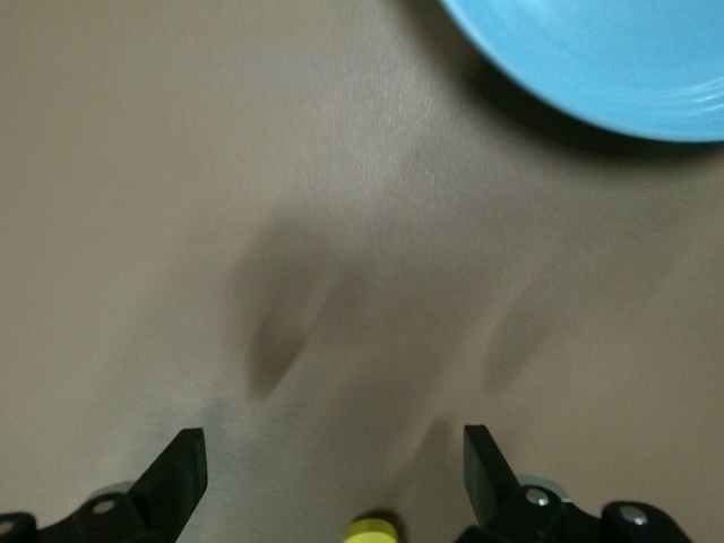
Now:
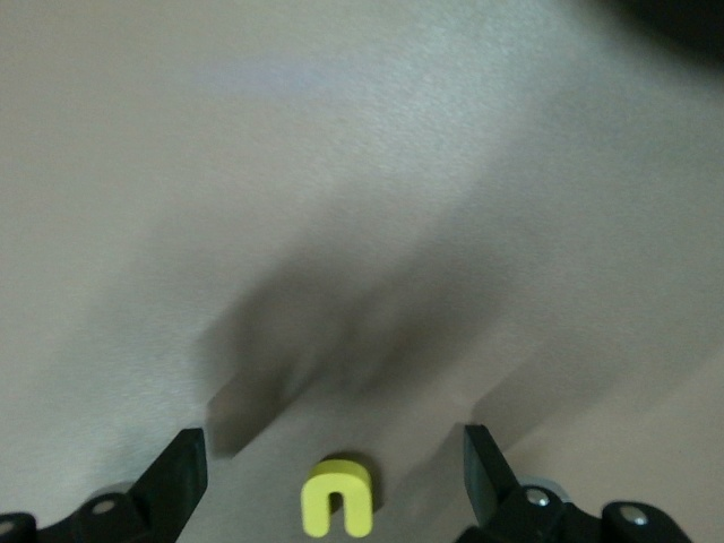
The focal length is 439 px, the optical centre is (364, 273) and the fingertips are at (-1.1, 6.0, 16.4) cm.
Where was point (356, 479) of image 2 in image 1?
[382, 533]
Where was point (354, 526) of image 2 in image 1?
out of view
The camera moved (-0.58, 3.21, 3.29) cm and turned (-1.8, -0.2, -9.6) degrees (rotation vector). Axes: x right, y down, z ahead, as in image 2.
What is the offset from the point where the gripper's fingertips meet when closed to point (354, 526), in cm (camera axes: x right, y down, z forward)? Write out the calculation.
Same point in image 1: out of view, so can't triangulate
Depth by eye ≈ 14.6 cm
Right of the camera = (x - centre x) * depth / focal length = (354 - 364) * 14.6 / 439 = -0.3 cm
Down from the camera = (y - centre y) * depth / focal length = (526 - 273) * 14.6 / 439 = 8.4 cm
From the fingertips = (right, down, depth) - fingertips = (-0.3, 8.4, 14.6) - (-1.1, 6.0, 16.4) = (0.8, 2.4, -1.8) cm
If I closed now, would that point be between the fingertips? no
